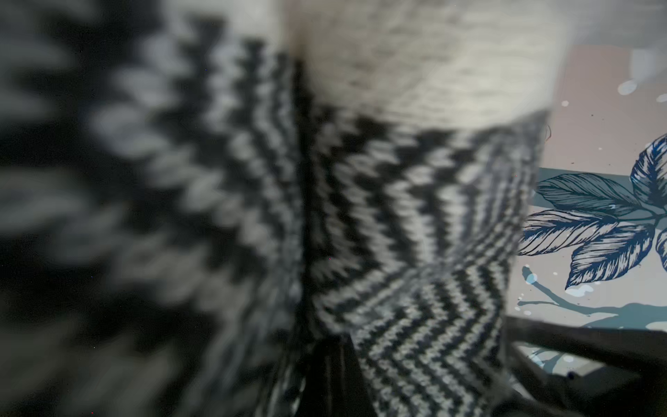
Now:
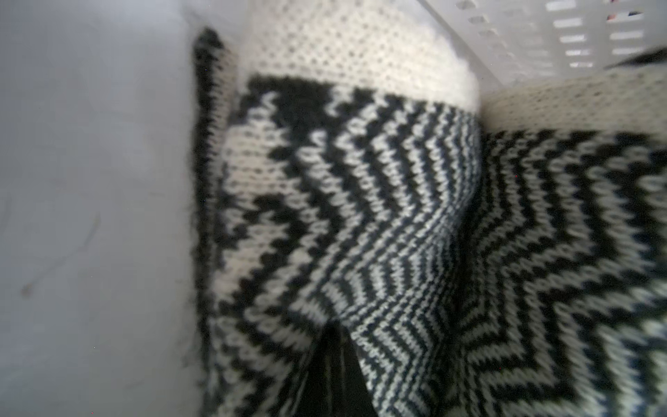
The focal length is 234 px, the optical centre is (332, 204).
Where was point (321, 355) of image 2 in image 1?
on the gripper
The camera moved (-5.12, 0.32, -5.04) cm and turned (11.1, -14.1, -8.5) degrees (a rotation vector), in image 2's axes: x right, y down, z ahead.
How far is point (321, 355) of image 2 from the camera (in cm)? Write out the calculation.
Match in image 1: it moves with the camera, so can't triangulate
Depth by eye ~ 7.4 cm
